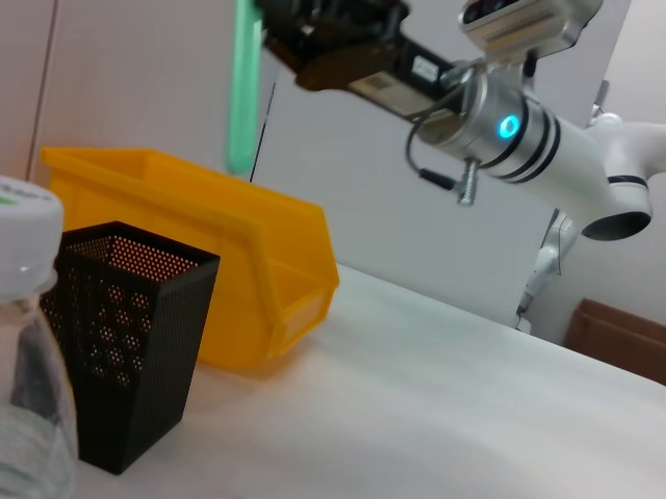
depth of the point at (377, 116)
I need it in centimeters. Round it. 84 centimeters
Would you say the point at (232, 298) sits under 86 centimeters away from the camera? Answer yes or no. yes
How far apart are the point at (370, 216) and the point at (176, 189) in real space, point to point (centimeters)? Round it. 34 centimeters
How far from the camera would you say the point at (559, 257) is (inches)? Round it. 85 inches
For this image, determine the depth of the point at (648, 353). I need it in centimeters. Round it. 237 centimeters
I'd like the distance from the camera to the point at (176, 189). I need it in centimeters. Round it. 59 centimeters
